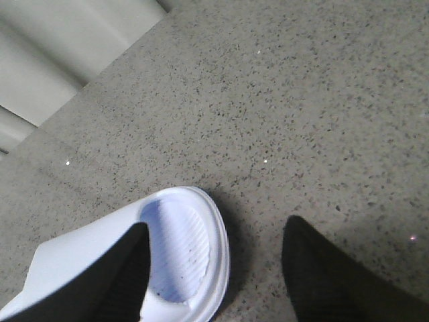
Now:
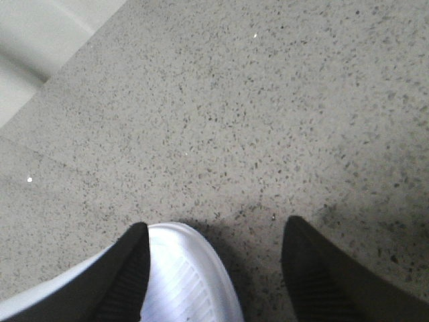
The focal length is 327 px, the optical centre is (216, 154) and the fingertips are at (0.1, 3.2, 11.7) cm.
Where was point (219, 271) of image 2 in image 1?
[218, 222]
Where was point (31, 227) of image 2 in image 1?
[68, 200]
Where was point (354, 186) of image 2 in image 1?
[316, 160]
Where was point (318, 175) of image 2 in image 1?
[293, 153]
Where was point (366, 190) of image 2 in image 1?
[325, 162]
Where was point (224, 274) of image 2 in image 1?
[221, 224]
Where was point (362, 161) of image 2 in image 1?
[324, 143]
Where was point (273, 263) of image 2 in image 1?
[255, 215]
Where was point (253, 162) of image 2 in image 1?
[247, 145]
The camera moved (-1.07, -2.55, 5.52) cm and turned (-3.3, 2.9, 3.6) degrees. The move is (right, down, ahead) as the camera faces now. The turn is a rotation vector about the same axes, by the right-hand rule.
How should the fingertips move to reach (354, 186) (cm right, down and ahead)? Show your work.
Match in image 1: (316, 160)
Lens distortion: small
Corrected for the turn = (316, 160) rotated by (3.3, -2.9, -3.6) degrees = (298, 136)
Parallax in x = 298 - 354 = -56 px
Pixels from centre = 298 - 216 = 82 px
Depth = (focal length * move right - pixels from centre * move ahead) / parallax = (327 * (-1.07) - 82 * 5.52) / (-56) = (-349.89 - 452.64) / (-56) = -802.53 / (-56) = 14.3 cm
Right of the camera = (x - centre x) * depth / focal length = (354 - 216) * 14.3 / 327 = 6.0 cm
Down from the camera = (y - centre y) * depth / focal length = (186 - 154) * 14.3 / 327 = 1.4 cm
From the fingertips = (right, down, depth) - fingertips = (6.0, 1.4, 14.3) - (0.1, 3.2, 11.7) = (5.9, -1.8, 2.6) cm
Would closing now pinch that exact spot? no
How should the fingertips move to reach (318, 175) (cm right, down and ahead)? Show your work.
Match in image 1: (293, 153)
Lens distortion: small
Corrected for the turn = (293, 153) rotated by (3.3, -2.9, -3.6) degrees = (275, 130)
Parallax in y = 130 - 175 = -45 px
Pixels from centre = 130 - 154 = -24 px
Depth = (focal length * move down - pixels from centre * move ahead) / parallax = (327 * (-2.55) - (-24) * 5.52) / (-45) = (-833.85 - (-132.48)) / (-45) = -701.37 / (-45) = 15.6 cm
Right of the camera = (x - centre x) * depth / focal length = (318 - 216) * 15.6 / 327 = 4.9 cm
Down from the camera = (y - centre y) * depth / focal length = (175 - 154) * 15.6 / 327 = 1.0 cm
From the fingertips = (right, down, depth) - fingertips = (4.9, 1.0, 15.6) - (0.1, 3.2, 11.7) = (4.8, -2.2, 3.9) cm
Would closing now pinch that exact spot? no
